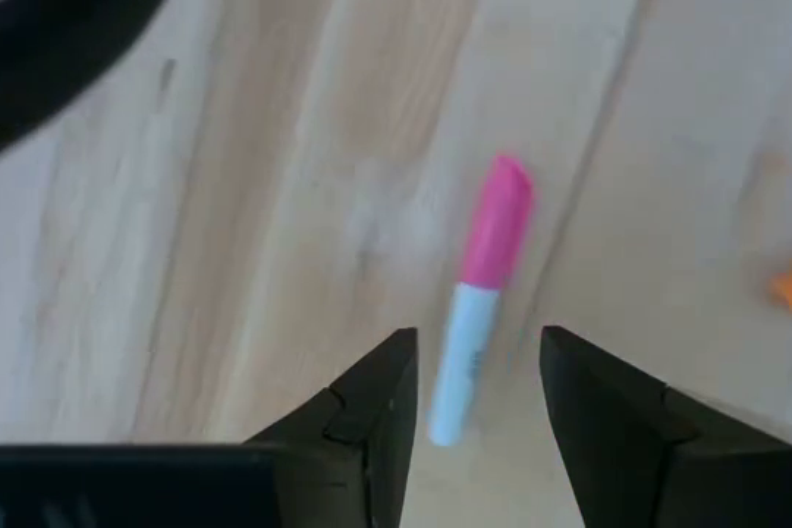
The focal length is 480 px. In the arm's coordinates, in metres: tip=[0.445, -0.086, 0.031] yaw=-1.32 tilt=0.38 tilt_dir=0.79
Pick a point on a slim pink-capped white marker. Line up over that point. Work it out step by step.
Slim pink-capped white marker: pixel (480, 294)
Spot straight below the gripper: (498, 328)
Error right in the picture ≈ -0.006 m
Error up in the picture ≈ 0.011 m
Picture right, in the arm's axes = (cos(yaw), sin(yaw)) = (cos(-1.32), sin(-1.32)) = (0.248, -0.969)
Picture up, in the arm's axes = (-sin(yaw), cos(yaw)) = (0.969, 0.248)
Move = error right × picture right + error up × picture up = -0.006 × (0.248, -0.969) + 0.011 × (0.969, 0.248) = (0.009, 0.009) m
Target = tip + move = (0.445, -0.086) + (0.009, 0.009) = (0.454, -0.077) m
Length of the move = √(0.009² + 0.009²) = 0.013 m
Already lined up (within 0.02 m)? 0.013 < 0.02, so yes
